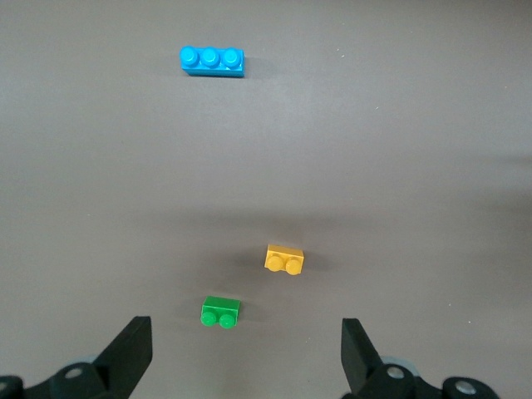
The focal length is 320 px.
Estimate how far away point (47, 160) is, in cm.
55.1
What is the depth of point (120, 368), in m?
0.12
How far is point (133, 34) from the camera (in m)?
0.52
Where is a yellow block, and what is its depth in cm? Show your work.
Position in the image: (284, 259)
Opposite edges: (265, 256), (302, 263)
Size in pixels = sqrt((302 - 265)^2 + (263 - 256)^2) = 38 px
Real size ≈ 6.4 cm
Distance from the camera = focal length * real size / size in pixels = 320 * 6.4 / 38 = 53.9 cm
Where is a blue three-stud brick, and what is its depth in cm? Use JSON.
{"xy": [213, 60], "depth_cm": 47.8}
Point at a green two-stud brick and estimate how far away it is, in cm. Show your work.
Position in the image: (221, 312)
Opposite edges: (201, 310), (238, 315)
Size in pixels = sqrt((238 - 201)^2 + (315 - 310)^2) = 37 px
Real size ≈ 6.5 cm
Distance from the camera = focal length * real size / size in pixels = 320 * 6.5 / 37 = 56.2 cm
